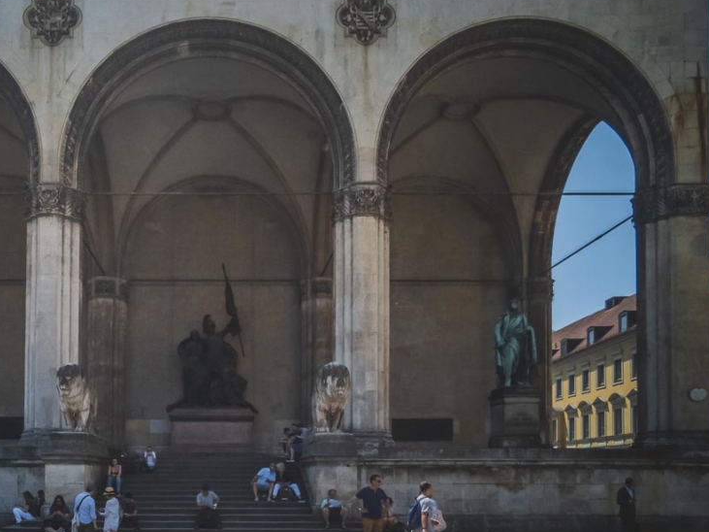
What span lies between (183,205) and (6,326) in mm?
6937

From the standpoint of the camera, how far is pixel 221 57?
85.6 ft

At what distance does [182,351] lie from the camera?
32928mm

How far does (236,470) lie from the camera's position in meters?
28.4

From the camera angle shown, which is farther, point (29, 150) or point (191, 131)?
point (191, 131)

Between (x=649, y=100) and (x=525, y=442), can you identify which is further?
(x=525, y=442)

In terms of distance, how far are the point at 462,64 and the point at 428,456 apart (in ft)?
30.8

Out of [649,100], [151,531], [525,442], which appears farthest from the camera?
[525,442]

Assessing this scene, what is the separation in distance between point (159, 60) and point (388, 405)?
9732 millimetres

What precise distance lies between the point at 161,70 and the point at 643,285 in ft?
42.8

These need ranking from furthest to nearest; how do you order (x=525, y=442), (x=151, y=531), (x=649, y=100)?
(x=525, y=442), (x=649, y=100), (x=151, y=531)

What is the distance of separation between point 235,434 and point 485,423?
25.9 feet

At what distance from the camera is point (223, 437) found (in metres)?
32.4

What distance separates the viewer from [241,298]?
3436cm

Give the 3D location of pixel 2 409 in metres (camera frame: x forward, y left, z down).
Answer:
(32.32, 11.05, 4.51)

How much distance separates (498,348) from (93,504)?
1509cm

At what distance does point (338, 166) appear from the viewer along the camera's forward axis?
25043 mm

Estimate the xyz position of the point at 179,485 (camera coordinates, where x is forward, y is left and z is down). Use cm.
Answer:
(2587, 431, 544)

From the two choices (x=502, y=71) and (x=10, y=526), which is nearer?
(x=10, y=526)

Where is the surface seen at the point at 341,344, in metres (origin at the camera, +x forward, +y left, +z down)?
(24.34, 0.31, 1.79)

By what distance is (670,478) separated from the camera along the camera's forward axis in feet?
78.5

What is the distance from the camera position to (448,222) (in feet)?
115

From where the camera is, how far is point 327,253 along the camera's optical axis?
33.9m
